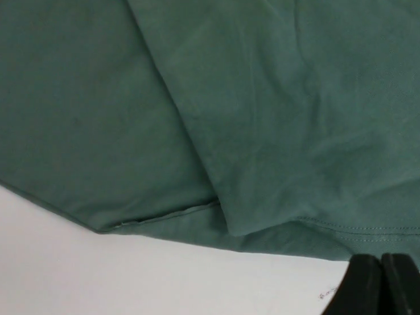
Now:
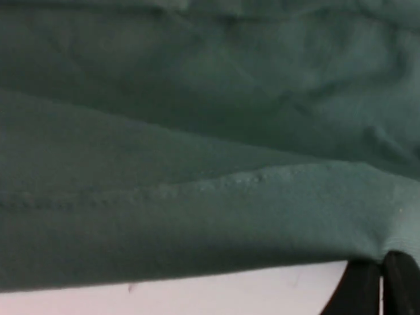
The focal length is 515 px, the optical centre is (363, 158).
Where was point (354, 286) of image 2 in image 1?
on the gripper
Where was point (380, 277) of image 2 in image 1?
on the gripper
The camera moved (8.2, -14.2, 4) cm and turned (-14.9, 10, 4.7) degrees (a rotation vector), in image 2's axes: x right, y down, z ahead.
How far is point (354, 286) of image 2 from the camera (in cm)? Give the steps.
Same point in image 1: it moves with the camera, so can't triangulate
Estimated depth ≈ 9.8 cm
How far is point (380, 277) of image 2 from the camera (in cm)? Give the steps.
Same point in image 1: it moves with the camera, so can't triangulate
Estimated depth ≈ 10.3 cm
